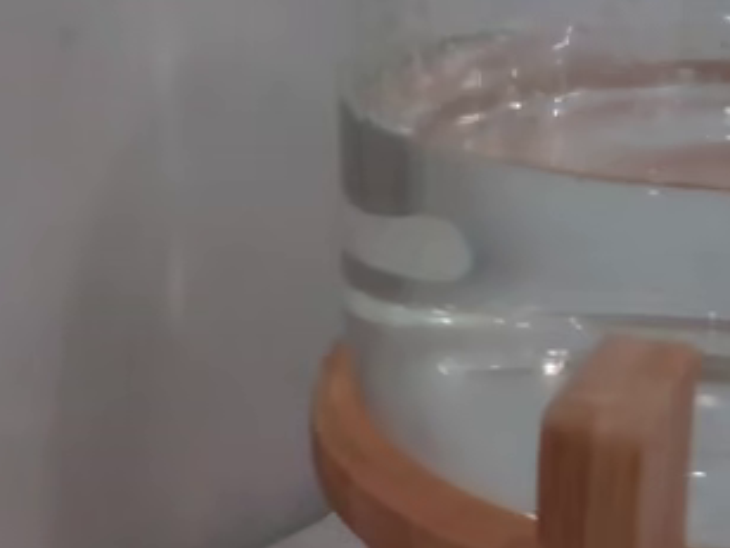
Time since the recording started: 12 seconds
**Question:** Are the camera and point <306, 190> less than 70 centimetres apart?
**Answer:** Yes.

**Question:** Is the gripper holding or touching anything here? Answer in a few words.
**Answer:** No gripper is visible

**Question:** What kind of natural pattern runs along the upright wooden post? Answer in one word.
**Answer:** Grain

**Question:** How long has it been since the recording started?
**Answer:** It has been 12 seconds since the recording started.

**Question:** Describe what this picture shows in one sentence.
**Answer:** A clear glass container holding a clear liquid sits in a wooden stand in front of a plain grey background.

